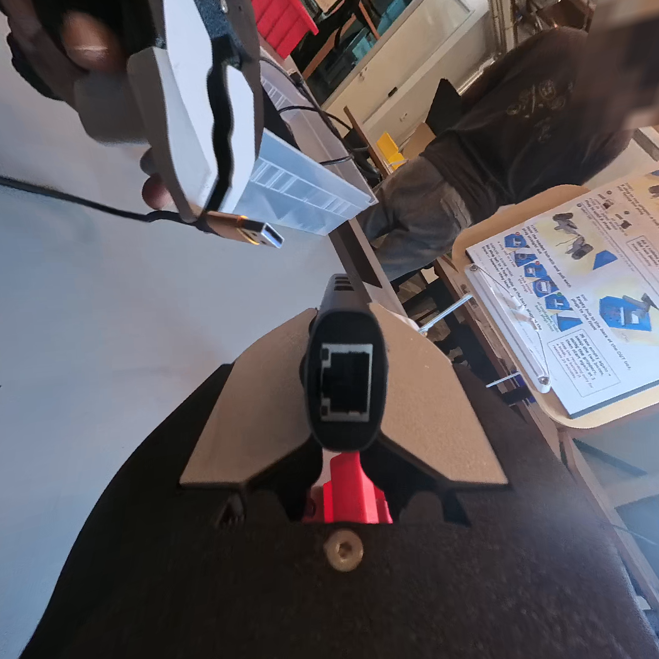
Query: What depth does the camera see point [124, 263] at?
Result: about 215 millimeters
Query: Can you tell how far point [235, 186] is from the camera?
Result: about 147 millimeters
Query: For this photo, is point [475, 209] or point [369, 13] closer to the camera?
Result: point [475, 209]
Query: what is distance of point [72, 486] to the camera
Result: about 138 millimeters
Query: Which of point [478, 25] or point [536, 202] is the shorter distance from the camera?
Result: point [536, 202]
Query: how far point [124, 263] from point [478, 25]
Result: about 5894 millimeters
